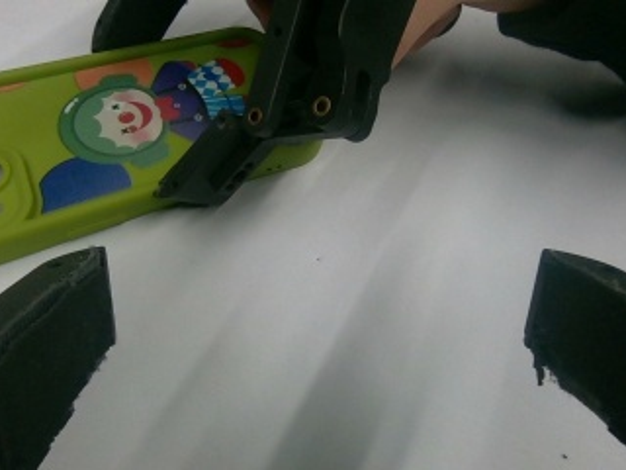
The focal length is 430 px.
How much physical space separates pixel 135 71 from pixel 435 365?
0.160 m

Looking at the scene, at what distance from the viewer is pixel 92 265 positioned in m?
0.075

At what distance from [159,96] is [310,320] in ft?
0.345

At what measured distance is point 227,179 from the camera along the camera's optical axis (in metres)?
0.134

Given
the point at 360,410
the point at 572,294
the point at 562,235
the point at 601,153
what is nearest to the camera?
the point at 572,294

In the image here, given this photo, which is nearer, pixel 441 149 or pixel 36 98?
pixel 36 98

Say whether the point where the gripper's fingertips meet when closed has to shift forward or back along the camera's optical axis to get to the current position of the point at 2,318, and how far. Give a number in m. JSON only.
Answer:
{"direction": "back", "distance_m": 0.058}

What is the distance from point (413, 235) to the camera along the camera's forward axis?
0.554 ft

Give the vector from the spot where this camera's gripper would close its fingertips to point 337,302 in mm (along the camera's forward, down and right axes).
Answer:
(35, 16, 7)

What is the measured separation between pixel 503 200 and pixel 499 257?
1.14 inches

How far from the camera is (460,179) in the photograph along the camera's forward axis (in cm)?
18.8

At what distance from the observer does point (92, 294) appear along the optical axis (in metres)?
0.073

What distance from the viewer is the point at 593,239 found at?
18.5 cm

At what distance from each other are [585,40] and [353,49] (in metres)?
0.133

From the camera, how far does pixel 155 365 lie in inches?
5.00

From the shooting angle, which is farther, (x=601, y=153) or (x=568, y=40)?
(x=601, y=153)

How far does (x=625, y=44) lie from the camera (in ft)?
0.618

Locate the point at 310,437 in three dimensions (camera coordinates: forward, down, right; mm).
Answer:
(126, 60, -1)

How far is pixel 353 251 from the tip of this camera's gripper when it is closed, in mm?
48

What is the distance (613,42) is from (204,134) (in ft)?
0.586

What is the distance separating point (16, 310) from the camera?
58mm

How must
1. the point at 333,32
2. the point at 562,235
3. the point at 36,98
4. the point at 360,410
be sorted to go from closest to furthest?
the point at 333,32
the point at 360,410
the point at 36,98
the point at 562,235

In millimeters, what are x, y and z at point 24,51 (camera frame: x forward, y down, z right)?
(179, -81, -128)

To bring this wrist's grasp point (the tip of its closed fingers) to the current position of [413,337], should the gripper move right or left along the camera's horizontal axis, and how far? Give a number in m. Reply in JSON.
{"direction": "right", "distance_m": 0.033}

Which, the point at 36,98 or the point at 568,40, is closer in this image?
the point at 36,98

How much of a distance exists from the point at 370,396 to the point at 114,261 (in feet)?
0.314

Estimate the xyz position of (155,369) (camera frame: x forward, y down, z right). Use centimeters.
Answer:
(12.6, 4.1, -4.8)
